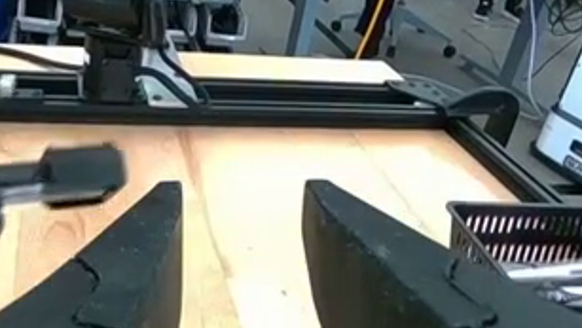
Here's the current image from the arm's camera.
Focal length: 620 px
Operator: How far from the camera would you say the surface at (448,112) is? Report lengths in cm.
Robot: about 69.6 centimetres
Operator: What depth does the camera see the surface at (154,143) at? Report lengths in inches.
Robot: about 21.9 inches
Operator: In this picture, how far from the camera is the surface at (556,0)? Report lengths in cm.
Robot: about 288.0 centimetres
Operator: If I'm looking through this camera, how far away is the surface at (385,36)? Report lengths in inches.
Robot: about 133.5 inches
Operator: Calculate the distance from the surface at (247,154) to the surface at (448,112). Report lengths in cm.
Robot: about 24.4 centimetres
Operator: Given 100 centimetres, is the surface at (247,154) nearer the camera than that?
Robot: yes
